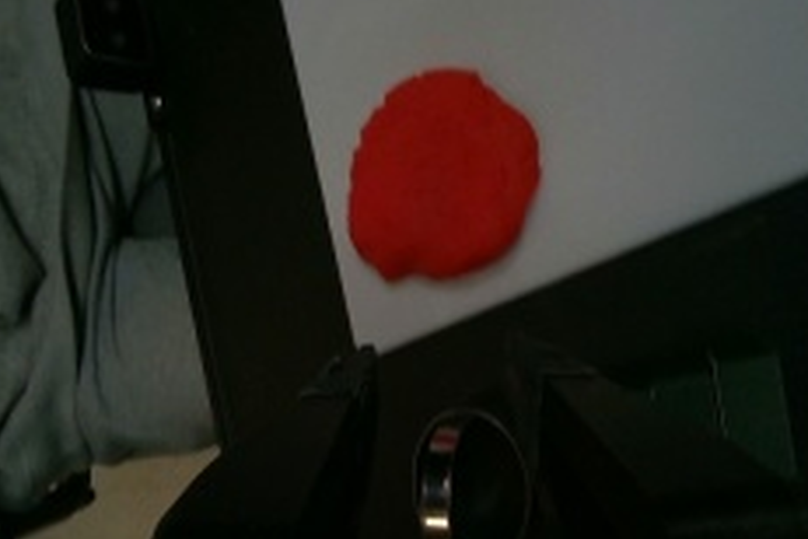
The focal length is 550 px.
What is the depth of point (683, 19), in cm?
23.1
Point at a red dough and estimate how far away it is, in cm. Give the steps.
Location: (445, 176)
Opposite edges: (351, 175), (536, 175)
Span in pixels = 536 - 351 = 185 px
Real span ≈ 9.3 cm
Depth = focal length × real span / span in pixels = 550 × 9.3 / 185 = 27.6 cm
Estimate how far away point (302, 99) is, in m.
0.31
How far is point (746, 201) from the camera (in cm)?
22.3
